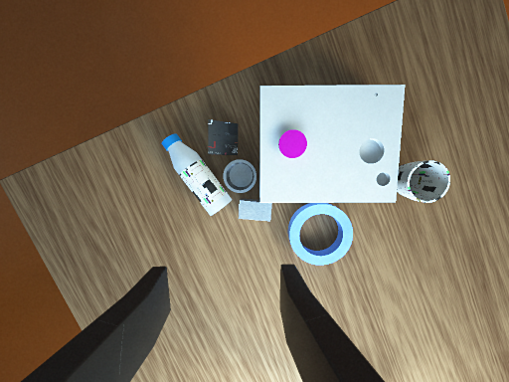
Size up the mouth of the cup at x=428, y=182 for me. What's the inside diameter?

5.6cm.

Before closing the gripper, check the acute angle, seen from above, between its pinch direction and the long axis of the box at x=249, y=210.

5 deg.

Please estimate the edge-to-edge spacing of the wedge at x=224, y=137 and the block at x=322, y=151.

3.8cm.

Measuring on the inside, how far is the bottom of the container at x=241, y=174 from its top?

2.5cm.

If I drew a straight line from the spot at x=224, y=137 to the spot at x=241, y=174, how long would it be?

7.0cm.

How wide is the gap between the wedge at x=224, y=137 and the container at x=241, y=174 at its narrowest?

1.2cm.

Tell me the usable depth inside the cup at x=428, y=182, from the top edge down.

6.6cm.

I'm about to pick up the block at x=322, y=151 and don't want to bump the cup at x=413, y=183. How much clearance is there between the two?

1.0cm.

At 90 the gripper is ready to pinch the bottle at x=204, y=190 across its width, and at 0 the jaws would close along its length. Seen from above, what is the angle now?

54 deg.

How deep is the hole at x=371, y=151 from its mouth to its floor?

1.0cm.

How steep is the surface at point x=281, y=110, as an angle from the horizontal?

0 deg.

